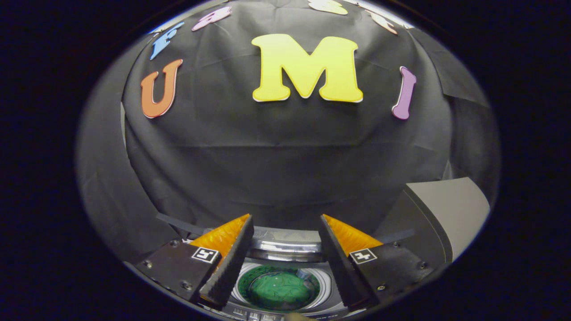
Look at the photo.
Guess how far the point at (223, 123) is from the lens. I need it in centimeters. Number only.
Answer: 45.8
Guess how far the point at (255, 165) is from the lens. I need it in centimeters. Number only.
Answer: 53.5
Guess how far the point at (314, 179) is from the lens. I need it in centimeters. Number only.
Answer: 56.3
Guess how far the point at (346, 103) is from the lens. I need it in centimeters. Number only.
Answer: 42.5
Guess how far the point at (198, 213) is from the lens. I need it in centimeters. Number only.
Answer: 67.9
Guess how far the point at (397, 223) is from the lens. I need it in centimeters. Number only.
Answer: 19.5
